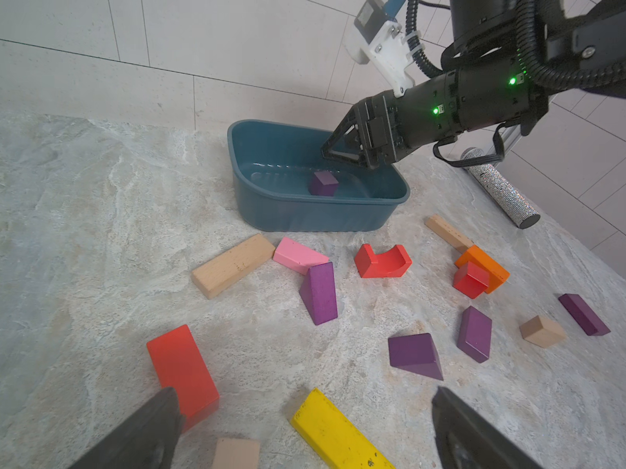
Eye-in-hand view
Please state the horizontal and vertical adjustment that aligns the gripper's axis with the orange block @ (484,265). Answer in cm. Right: 24.7 cm / down: 11.2 cm
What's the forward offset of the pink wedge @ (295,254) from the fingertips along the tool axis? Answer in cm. 20.1 cm
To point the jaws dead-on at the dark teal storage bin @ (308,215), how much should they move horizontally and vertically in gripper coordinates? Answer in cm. Left: 0.3 cm / down: 3.7 cm
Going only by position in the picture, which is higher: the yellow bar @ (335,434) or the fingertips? The fingertips
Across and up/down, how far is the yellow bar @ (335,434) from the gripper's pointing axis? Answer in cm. Right: 1.9 cm / down: 12.8 cm
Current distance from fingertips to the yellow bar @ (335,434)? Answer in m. 0.140 m
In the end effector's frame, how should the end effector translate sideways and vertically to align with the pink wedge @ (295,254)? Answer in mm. Left: 17 mm / down: 64 mm
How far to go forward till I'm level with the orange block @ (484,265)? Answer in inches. 10.0 in
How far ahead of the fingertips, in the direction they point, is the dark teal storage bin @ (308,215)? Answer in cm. 24.4 cm
